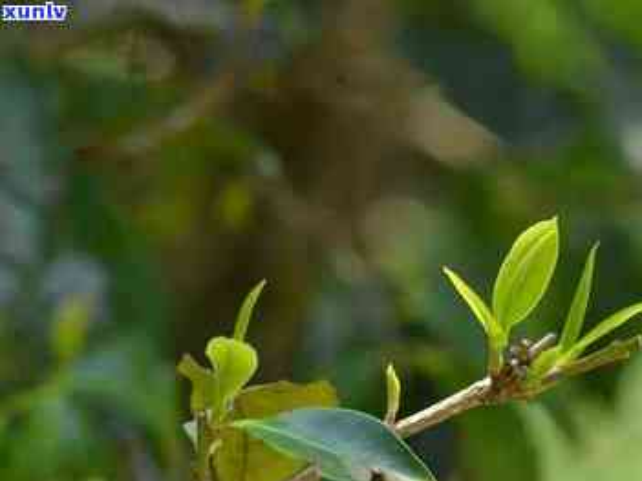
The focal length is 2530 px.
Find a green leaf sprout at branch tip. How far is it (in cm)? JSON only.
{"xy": [525, 273], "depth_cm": 67.2}
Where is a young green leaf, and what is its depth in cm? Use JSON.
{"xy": [344, 447], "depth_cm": 63.6}
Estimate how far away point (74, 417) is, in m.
0.864
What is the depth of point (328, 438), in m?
0.640
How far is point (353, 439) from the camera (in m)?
0.637
